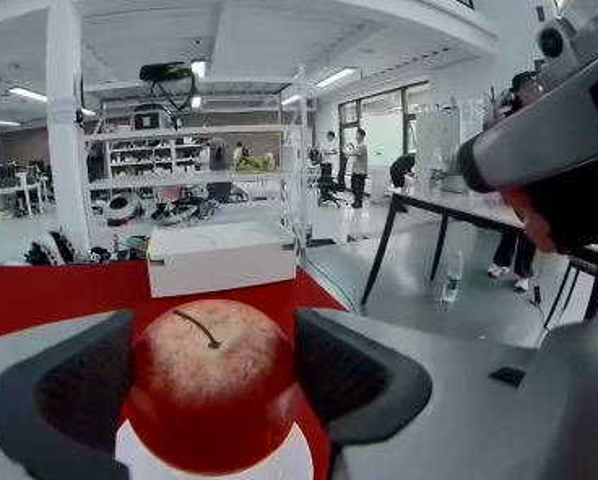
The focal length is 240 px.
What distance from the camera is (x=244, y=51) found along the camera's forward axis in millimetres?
3173

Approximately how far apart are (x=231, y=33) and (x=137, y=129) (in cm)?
212.4

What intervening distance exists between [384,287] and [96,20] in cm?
389.0

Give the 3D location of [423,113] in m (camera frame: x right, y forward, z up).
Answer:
(2.322, 4.046, 2.088)

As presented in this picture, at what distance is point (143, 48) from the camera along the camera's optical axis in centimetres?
233.0

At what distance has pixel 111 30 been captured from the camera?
1647 mm

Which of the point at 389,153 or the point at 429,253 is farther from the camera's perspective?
the point at 389,153

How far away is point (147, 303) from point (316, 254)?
2.118 meters

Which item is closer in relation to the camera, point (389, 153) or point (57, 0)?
point (57, 0)

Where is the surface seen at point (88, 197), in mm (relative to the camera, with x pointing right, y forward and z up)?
(-1768, 1556, 304)

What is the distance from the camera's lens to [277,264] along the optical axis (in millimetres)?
421

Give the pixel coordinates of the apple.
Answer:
(210,378)

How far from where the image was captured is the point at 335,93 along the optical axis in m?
5.631

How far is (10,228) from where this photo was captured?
2453 mm

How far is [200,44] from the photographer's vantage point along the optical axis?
8.687 feet

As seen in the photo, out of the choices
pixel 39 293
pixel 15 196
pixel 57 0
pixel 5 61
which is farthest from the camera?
pixel 15 196

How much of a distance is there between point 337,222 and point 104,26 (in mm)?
4371

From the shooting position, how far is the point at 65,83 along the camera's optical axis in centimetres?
105.5
